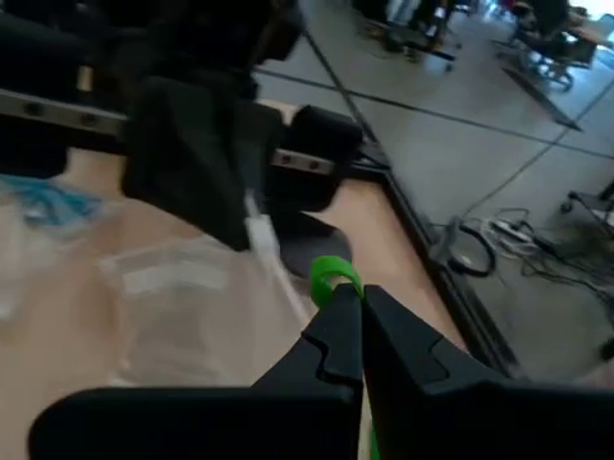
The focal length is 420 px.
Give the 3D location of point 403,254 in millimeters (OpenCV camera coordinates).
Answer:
(121, 31, 518)

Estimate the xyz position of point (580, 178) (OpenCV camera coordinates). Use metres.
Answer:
(2.076, -0.394, 3.104)

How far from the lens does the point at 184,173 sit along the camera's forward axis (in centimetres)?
18.7

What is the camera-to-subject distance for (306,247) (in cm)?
41.1

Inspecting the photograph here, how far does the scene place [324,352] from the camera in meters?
0.068

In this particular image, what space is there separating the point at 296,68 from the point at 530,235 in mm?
1803

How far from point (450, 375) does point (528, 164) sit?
3368mm

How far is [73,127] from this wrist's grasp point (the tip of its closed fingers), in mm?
150

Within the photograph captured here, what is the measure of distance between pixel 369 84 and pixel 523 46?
282.2 cm

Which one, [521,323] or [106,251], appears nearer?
[106,251]

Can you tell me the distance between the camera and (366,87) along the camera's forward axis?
2.984m

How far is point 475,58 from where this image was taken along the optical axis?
183.56 inches

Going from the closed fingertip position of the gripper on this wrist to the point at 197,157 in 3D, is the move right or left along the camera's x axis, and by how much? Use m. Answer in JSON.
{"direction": "left", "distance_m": 0.059}

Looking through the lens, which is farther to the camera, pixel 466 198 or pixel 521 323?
pixel 466 198

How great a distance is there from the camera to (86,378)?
291 mm

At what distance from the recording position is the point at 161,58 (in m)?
0.207

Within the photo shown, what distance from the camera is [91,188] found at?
41.7 cm

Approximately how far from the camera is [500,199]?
7.870ft

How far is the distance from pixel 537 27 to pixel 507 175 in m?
2.844

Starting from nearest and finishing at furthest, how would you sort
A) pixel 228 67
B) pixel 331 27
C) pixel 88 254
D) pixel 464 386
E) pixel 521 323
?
pixel 464 386 < pixel 228 67 < pixel 88 254 < pixel 521 323 < pixel 331 27

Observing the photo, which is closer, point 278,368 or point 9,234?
point 278,368

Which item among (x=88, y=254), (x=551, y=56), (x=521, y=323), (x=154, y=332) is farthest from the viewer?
(x=551, y=56)

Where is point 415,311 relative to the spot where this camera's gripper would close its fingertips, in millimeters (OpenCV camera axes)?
(106, 71, 346)

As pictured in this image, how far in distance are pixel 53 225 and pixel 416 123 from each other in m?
2.754

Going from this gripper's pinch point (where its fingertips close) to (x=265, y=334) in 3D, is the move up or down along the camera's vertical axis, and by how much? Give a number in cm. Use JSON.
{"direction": "down", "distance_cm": 7.3}

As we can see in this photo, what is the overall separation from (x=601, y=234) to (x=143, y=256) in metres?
2.733

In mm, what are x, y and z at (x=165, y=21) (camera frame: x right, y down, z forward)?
(-69, -102, 204)
